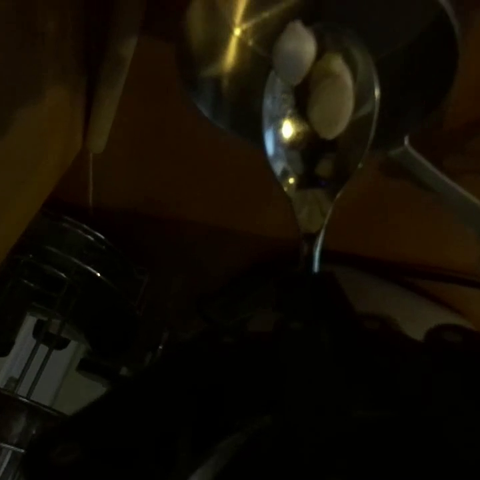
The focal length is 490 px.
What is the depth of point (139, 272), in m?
0.408
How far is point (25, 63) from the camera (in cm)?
17.6
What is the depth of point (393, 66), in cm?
17.4
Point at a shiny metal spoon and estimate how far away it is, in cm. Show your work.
Position in the image: (315, 164)
Opposite edges: (263, 139), (365, 155)
Apparent size = sqrt((365 - 263)^2 + (155 - 139)^2) = 103 px
Physical size ≈ 3.1 cm
Distance from the camera = focal length * physical size / apparent size = 490 * 3.1 / 103 = 14.7 cm
